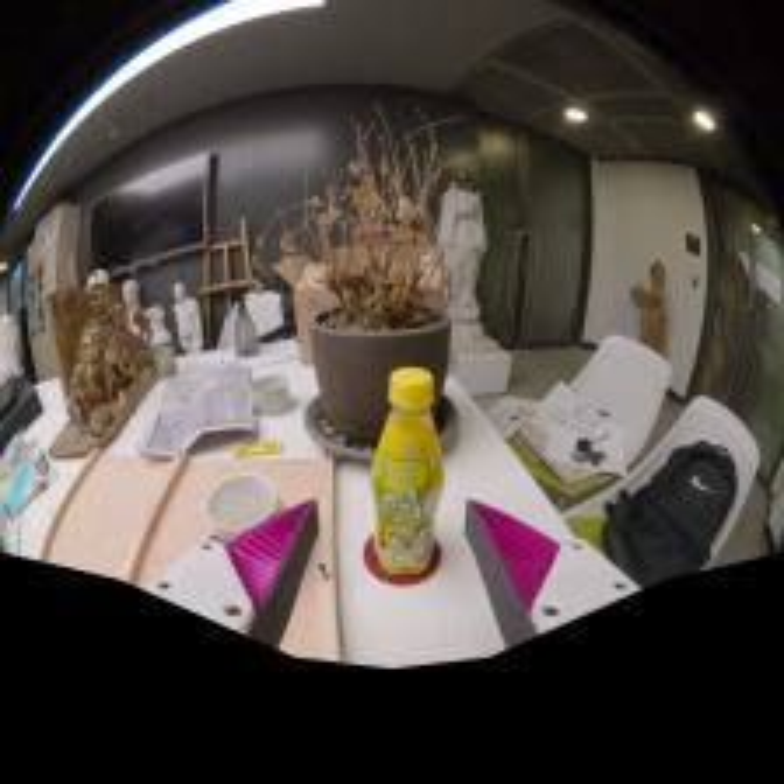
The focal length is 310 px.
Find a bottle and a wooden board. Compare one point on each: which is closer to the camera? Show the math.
Bottle: pixel (407, 474), depth ≈ 22.5 cm
Wooden board: pixel (152, 516), depth ≈ 30.3 cm
Comparison: 22.5 < 30.3
Closer to the camera: bottle
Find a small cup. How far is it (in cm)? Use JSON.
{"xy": [239, 505], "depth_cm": 30.4}
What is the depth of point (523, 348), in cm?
325.0
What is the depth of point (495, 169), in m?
2.285
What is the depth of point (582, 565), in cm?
7.8
